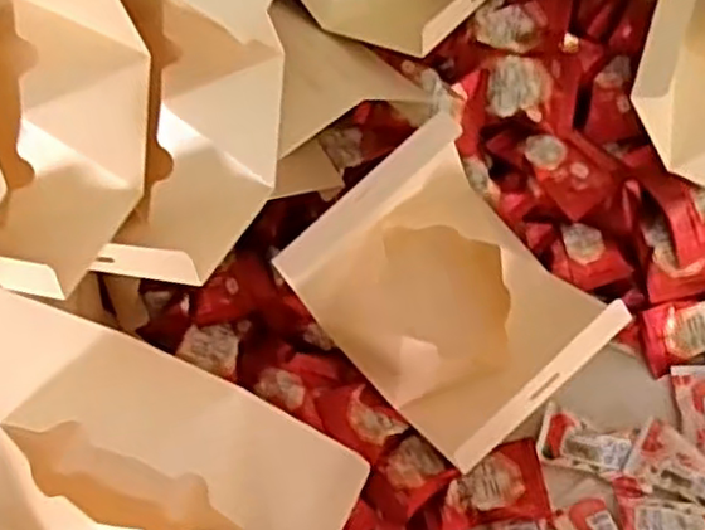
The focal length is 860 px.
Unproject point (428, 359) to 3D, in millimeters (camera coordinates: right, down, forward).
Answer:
(42, 52, 477)

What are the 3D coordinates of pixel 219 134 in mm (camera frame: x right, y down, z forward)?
(-68, -67, 443)

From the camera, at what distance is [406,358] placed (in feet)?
1.561

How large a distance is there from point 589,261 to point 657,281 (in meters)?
0.045

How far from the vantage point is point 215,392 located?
0.451 m

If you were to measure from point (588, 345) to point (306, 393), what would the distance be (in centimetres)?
17.6

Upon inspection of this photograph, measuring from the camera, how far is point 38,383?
0.435 m

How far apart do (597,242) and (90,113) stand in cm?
31.2

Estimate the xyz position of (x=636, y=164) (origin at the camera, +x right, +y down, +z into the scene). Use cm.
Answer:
(17.8, -6.3, 54.1)

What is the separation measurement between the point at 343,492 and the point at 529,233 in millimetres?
224

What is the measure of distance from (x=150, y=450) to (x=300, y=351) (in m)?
0.135

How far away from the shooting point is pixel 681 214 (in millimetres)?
534

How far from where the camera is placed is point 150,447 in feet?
1.450

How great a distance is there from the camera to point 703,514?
0.518m

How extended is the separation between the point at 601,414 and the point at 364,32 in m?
0.295

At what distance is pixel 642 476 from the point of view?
20.84 inches

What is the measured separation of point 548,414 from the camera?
1.786 ft

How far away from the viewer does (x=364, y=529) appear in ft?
1.699
